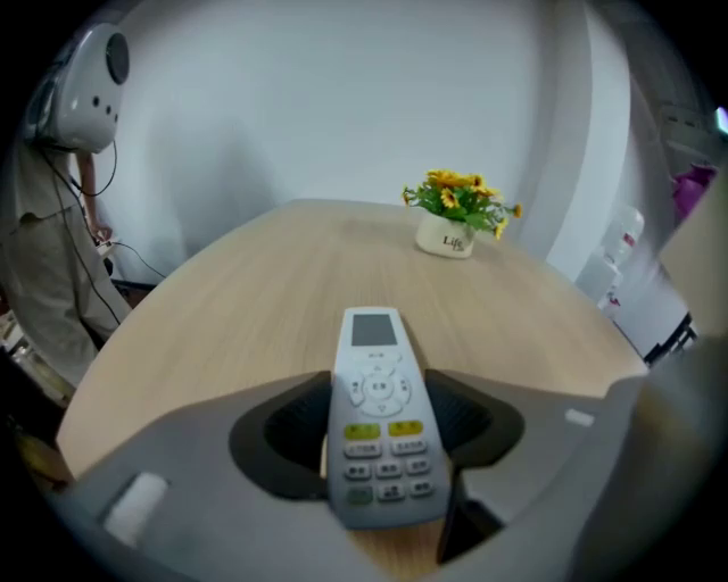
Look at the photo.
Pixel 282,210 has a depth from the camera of 488 mm.
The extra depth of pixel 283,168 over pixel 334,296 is 438 mm.
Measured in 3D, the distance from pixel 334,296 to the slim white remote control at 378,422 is 136 mm.
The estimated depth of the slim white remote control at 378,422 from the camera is 67 mm.
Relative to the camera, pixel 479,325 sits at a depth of 168 mm.
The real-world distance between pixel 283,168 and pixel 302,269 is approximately 704 mm.
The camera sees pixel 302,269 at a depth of 223 mm.
